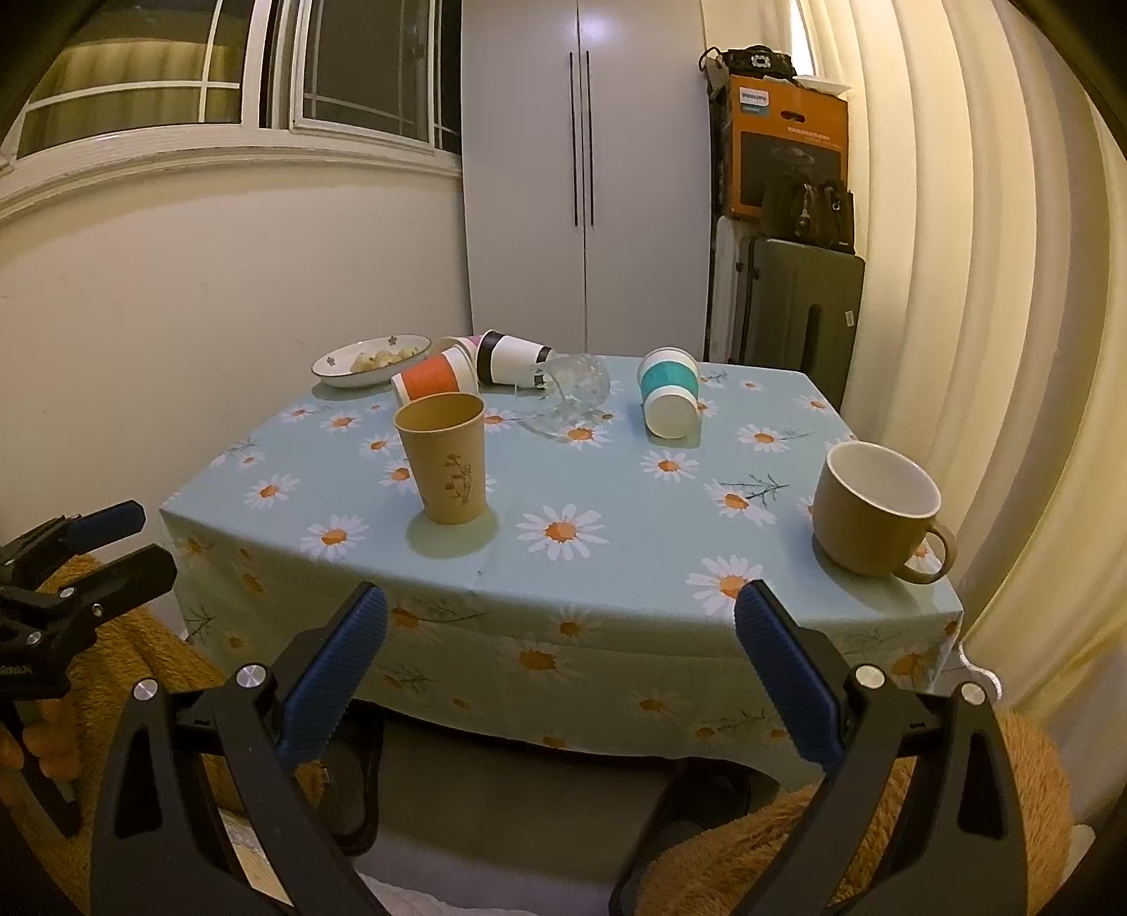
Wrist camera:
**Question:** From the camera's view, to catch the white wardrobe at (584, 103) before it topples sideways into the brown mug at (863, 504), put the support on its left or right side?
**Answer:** right

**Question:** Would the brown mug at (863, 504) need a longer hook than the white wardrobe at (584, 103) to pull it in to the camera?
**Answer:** no

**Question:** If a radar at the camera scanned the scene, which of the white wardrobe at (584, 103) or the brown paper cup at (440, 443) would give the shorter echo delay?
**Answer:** the brown paper cup

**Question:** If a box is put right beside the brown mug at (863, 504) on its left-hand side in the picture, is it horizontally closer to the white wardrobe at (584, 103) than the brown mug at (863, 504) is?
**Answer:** yes

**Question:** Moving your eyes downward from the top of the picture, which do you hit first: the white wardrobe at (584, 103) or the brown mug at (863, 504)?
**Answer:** the white wardrobe

